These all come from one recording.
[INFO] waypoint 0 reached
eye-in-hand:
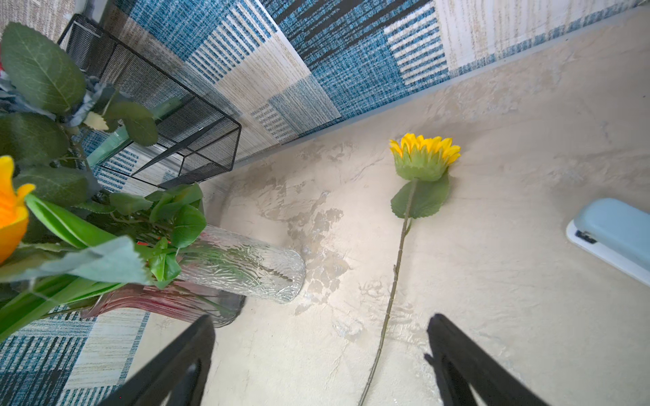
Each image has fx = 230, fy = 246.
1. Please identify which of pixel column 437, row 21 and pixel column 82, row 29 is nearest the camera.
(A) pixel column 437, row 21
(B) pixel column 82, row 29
A
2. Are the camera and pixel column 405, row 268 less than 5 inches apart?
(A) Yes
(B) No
B
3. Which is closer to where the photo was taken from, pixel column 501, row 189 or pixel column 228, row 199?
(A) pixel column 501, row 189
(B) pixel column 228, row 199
A
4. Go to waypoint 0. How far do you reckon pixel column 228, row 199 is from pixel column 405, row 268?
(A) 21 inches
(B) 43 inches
A
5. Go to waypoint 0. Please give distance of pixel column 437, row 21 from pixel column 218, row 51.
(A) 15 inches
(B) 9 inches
A
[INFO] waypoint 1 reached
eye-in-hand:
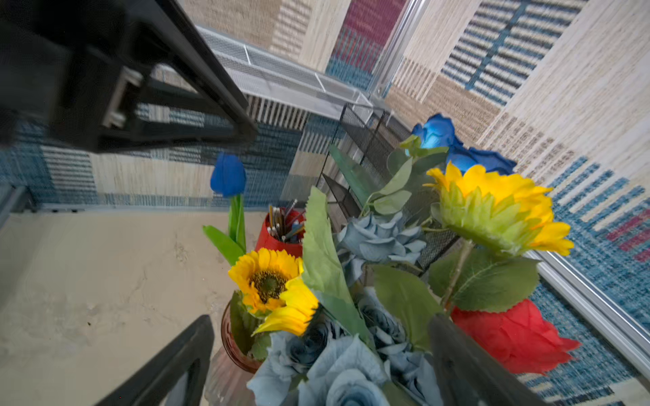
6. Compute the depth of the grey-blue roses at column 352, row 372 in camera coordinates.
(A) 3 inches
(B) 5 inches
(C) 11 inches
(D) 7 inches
B
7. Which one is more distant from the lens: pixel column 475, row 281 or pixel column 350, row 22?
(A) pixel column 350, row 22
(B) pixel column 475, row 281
A
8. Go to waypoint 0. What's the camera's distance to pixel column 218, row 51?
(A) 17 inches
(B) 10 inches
A
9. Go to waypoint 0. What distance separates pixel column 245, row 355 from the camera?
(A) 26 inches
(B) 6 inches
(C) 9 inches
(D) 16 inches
D
